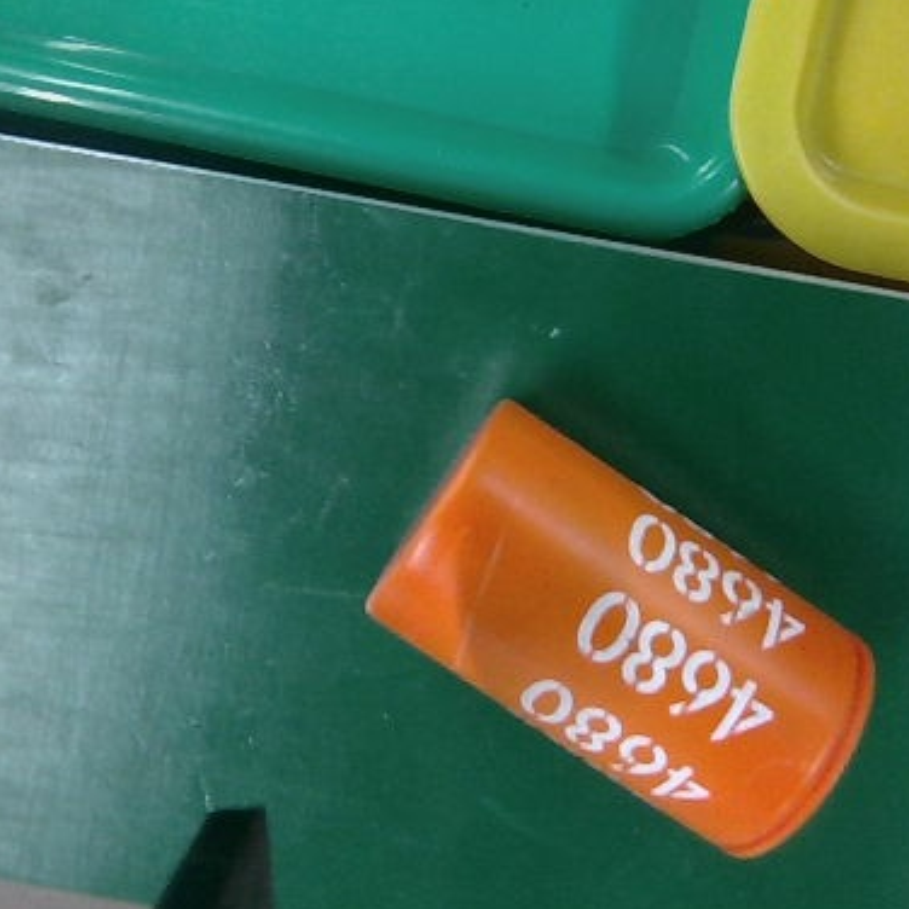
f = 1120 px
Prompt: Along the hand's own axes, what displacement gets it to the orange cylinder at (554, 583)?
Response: left: 0.6 centimetres, up: 2.7 centimetres and forward: 3.1 centimetres

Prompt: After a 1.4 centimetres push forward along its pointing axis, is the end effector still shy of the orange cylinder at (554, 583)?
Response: yes

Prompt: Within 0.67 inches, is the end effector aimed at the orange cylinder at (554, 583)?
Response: no

